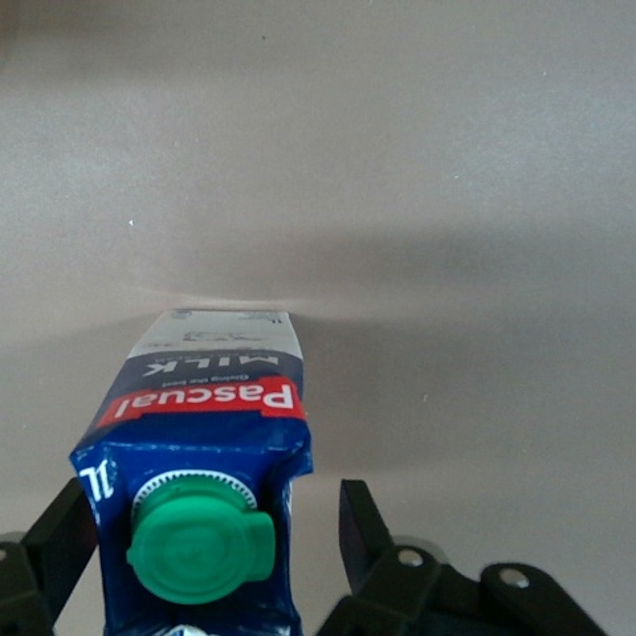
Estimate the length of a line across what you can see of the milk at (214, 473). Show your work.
True size ~ 5.8 cm
Opposite edges: (78, 473), (308, 473)
Apparent size = 308 - 78 = 230 px
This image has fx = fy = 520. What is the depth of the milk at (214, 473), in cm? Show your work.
Distance = focal length * true size / apparent size = 520 * 5.8 / 230 = 13.1 cm
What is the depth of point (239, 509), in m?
0.125
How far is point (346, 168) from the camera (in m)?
0.293
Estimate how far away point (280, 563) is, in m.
0.132
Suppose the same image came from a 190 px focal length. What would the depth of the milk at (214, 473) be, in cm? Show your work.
Distance = focal length * true size / apparent size = 190 * 5.8 / 230 = 4.8 cm
